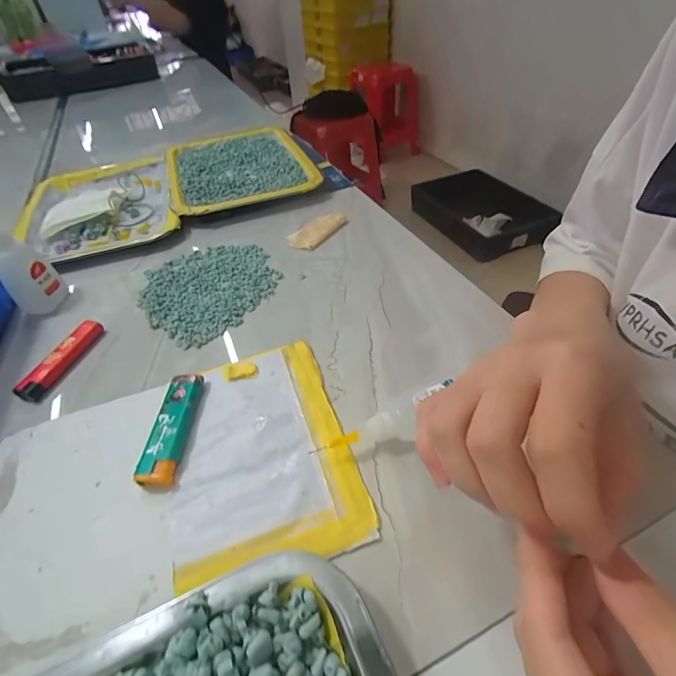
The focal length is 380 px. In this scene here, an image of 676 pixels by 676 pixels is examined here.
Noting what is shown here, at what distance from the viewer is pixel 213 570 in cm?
19.4

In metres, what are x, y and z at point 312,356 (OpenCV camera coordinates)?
(-0.020, 0.015, 0.294)

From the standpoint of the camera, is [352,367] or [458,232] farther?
[458,232]

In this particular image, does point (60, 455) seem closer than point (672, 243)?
No

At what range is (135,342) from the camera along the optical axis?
32.8 centimetres

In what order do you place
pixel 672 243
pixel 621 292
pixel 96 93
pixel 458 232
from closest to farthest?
pixel 672 243
pixel 621 292
pixel 96 93
pixel 458 232

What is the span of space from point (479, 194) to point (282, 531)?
222.6 centimetres

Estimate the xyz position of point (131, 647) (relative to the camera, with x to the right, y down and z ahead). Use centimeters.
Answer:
(-8.8, 13.2, 16.3)

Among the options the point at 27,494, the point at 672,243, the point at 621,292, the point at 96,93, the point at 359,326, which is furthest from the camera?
the point at 96,93

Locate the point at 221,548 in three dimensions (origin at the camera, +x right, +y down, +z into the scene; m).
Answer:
(-0.061, 0.110, 0.200)

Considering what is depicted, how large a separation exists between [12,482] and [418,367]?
273mm

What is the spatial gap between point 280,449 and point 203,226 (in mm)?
325

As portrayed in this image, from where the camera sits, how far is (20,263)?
34.5cm

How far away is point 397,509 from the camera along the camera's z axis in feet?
0.692

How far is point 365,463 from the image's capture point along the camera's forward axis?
0.762ft

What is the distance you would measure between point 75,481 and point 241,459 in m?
0.103

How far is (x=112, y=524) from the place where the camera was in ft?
0.709

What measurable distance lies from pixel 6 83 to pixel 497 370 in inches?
63.83

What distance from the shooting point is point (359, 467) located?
231 millimetres

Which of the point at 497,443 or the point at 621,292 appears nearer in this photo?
the point at 497,443

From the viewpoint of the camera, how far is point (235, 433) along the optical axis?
249 mm

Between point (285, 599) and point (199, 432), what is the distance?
0.376 feet

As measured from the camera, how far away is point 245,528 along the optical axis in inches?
8.13
